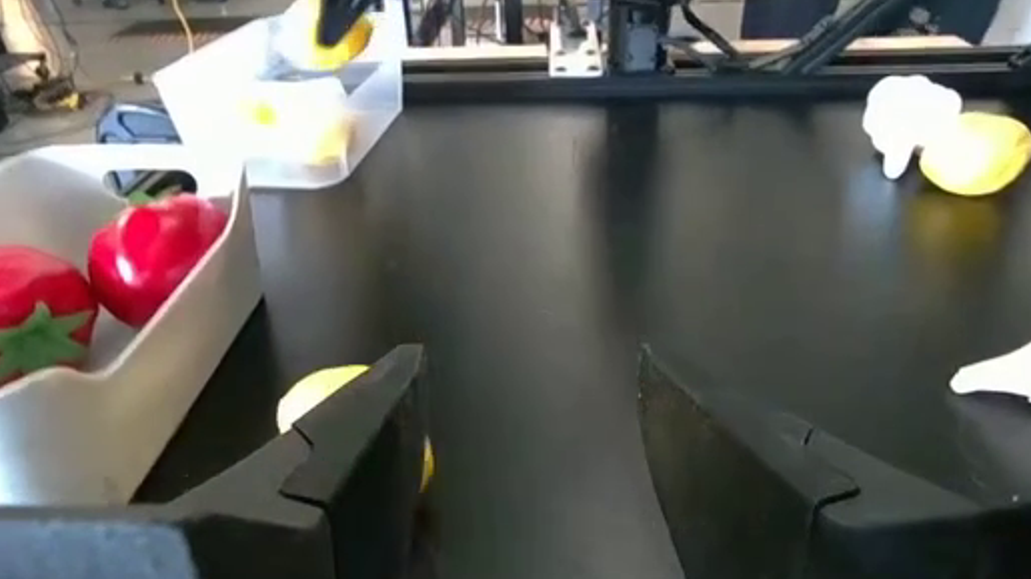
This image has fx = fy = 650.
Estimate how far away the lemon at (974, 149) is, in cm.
39.0
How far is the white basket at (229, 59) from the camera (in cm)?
52.6
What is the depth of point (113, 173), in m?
0.364
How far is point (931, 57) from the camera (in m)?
0.594
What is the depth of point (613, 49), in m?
0.602
